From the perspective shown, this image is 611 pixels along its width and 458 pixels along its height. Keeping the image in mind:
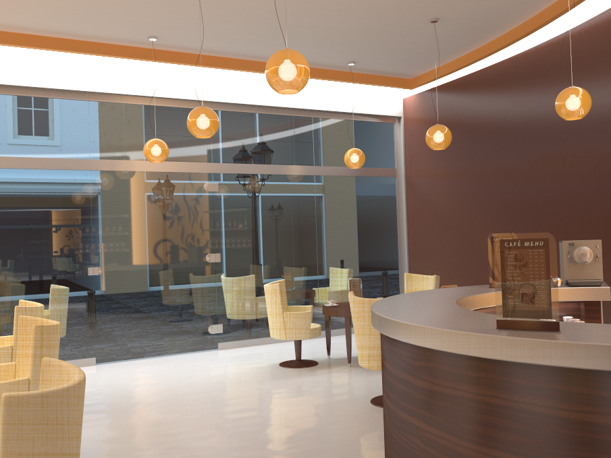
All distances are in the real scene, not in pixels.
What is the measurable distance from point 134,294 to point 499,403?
20.4 feet

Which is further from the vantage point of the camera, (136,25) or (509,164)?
(509,164)

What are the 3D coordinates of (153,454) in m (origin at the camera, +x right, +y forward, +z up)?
(-1.10, 4.34, -1.63)

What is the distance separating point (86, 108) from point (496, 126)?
5.40 m

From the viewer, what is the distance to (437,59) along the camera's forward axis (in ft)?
27.7

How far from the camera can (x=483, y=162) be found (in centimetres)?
831

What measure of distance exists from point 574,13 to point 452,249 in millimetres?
3676

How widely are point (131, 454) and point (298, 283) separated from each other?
489 centimetres

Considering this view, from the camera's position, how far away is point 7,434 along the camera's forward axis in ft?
6.86

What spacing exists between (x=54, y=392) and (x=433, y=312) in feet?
6.28

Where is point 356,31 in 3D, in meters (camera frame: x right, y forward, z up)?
(0.61, 7.20, 2.38)

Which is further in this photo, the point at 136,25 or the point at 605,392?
the point at 136,25

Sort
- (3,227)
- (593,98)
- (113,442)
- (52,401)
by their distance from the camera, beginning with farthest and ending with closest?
(3,227) > (593,98) > (113,442) > (52,401)

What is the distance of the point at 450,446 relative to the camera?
2706 mm

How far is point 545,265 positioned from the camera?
2521 millimetres

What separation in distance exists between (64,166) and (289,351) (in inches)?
149

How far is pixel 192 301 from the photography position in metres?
8.27

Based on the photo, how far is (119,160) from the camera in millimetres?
7862

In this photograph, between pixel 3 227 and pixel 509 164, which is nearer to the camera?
pixel 3 227

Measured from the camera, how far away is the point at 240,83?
28.2ft

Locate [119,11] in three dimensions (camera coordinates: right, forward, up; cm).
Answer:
(-198, 635, 231)

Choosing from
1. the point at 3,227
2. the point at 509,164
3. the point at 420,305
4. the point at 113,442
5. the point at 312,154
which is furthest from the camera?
the point at 312,154

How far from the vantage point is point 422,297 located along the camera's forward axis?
402 cm
